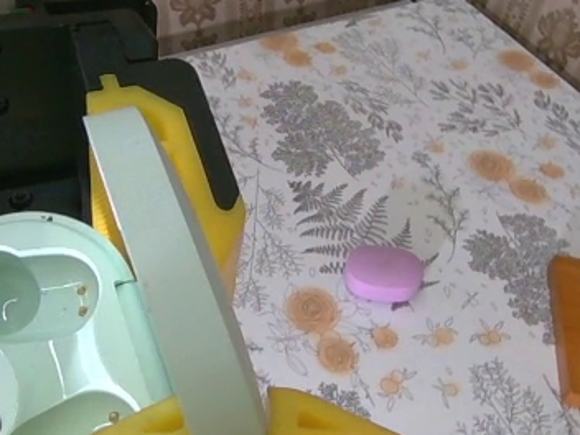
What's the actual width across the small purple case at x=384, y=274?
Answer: 0.058 m
